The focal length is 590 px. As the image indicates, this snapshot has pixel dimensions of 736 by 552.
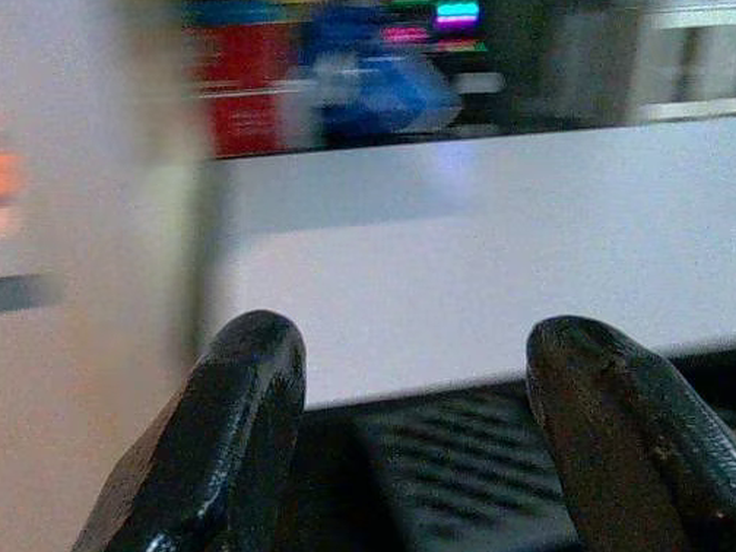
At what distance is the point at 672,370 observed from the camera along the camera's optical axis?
7.6 cm

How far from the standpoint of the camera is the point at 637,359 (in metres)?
0.077

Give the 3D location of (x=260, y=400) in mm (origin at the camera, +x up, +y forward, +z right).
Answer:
(-15, 73, -13)

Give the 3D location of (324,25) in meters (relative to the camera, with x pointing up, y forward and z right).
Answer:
(0.439, 1.049, -0.076)

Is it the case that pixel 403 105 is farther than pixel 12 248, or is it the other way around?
pixel 403 105

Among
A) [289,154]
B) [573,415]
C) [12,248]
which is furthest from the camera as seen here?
[289,154]

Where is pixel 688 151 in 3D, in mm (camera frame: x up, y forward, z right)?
(186, 887, 478)

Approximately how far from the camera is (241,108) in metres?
0.962

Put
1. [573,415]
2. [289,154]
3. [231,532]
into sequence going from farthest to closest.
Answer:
[289,154]
[573,415]
[231,532]

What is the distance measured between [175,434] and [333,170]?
2.670 ft

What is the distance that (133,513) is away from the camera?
0.189 ft

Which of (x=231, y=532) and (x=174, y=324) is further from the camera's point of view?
(x=174, y=324)

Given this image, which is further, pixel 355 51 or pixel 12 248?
pixel 355 51

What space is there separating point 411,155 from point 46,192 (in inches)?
22.70

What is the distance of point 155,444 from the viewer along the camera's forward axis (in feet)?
0.214

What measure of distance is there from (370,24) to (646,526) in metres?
1.090

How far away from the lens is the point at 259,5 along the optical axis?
0.918 meters

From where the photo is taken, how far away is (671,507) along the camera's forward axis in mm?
61

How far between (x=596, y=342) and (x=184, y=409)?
0.187ft

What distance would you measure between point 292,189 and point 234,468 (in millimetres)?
759

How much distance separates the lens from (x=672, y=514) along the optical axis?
6.1 centimetres

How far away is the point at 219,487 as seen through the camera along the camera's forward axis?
6.0 cm

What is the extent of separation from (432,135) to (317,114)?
0.223m
